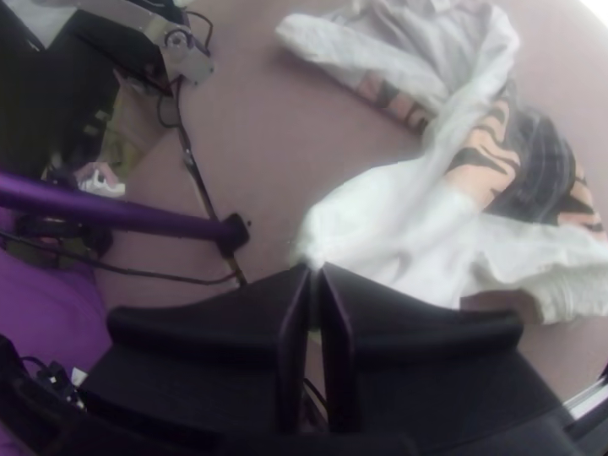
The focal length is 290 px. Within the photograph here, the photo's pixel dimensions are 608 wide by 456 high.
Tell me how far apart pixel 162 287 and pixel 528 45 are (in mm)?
702

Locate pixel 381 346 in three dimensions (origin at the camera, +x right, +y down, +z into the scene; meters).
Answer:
(0.011, 0.018, 0.039)

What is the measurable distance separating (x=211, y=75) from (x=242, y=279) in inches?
14.56

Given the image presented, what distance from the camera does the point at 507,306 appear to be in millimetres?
257

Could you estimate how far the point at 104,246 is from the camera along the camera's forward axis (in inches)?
21.56

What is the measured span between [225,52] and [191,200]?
28.6 cm

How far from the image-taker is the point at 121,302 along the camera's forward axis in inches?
20.07

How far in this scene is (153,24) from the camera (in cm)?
33.5

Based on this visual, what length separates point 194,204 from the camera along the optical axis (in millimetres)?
443

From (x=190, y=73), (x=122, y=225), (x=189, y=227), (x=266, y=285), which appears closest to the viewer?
(x=266, y=285)

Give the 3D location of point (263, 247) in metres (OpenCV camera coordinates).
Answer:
(-0.054, 0.026, 0.386)

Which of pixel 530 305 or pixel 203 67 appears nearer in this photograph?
pixel 530 305

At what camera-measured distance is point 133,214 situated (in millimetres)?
243

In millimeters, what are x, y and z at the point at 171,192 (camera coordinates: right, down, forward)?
(-231, -57, 468)

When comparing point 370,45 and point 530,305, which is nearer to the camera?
point 530,305

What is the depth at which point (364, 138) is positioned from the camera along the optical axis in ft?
1.134

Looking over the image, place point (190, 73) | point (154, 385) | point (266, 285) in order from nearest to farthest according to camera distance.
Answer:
point (154, 385), point (266, 285), point (190, 73)

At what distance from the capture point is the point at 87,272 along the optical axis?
57.1cm

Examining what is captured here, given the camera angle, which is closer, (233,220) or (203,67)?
(233,220)

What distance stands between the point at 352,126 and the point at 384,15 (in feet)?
0.666

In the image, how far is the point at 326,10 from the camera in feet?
1.268

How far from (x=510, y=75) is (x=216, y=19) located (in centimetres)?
58.4

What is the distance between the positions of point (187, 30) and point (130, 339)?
52.1 centimetres
